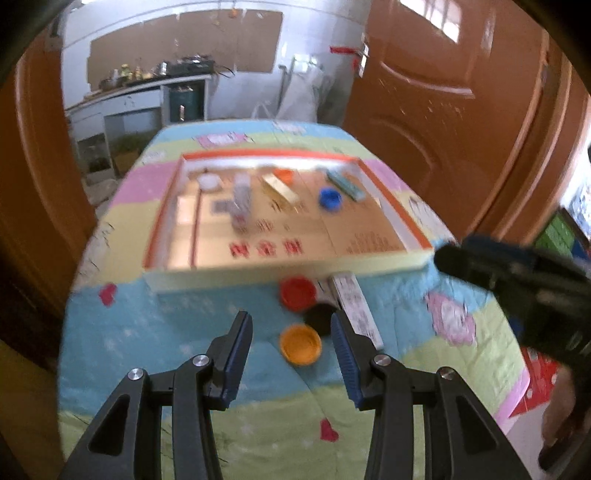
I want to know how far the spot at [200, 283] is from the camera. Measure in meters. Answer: approximately 0.178m
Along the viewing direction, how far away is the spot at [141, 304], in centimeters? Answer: approximately 16.4cm
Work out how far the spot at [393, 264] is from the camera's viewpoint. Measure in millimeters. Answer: approximately 223mm
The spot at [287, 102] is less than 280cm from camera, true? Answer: yep
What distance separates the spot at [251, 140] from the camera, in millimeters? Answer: approximately 429mm
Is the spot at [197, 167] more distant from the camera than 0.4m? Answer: nope
